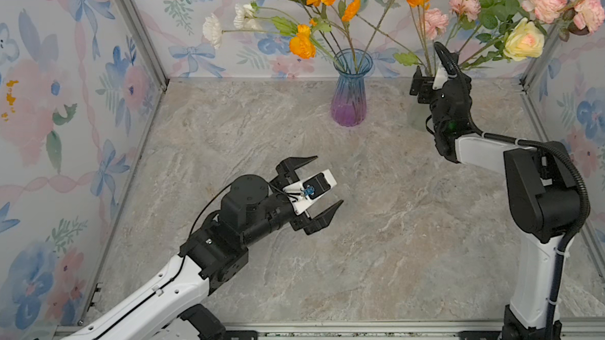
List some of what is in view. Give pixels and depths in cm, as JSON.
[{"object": "blue purple glass vase", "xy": [348, 109], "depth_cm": 108.3}, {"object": "white lisianthus flower stem", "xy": [249, 16], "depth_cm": 81.1}]
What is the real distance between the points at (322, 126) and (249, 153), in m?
0.225
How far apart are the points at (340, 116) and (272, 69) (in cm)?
30.4
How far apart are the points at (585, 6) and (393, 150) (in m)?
0.554
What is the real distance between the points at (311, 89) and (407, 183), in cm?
42.8
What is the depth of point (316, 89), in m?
1.218
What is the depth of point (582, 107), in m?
1.022
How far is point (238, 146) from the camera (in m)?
1.075
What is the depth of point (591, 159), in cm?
98.5
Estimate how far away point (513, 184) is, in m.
0.586
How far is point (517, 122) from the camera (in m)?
1.134
